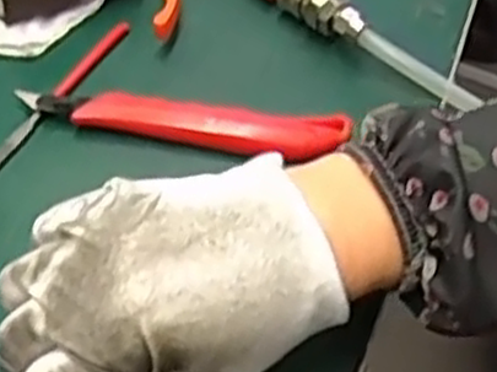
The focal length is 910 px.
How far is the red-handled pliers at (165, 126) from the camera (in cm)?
40.8
